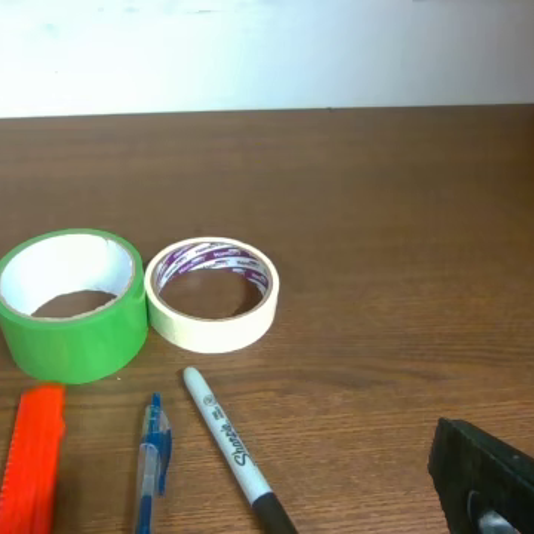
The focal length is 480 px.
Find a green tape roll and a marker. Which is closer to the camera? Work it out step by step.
Green tape roll: at (73, 349), depth ≈ 26.3 cm
Marker: at (261, 497), depth ≈ 22.5 cm
Depths: 22.5 < 26.3
Answer: marker
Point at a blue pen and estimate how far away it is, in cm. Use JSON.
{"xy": [156, 429], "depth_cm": 25.4}
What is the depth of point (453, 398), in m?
0.28
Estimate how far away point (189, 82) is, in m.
0.58
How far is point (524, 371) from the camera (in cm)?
29.7
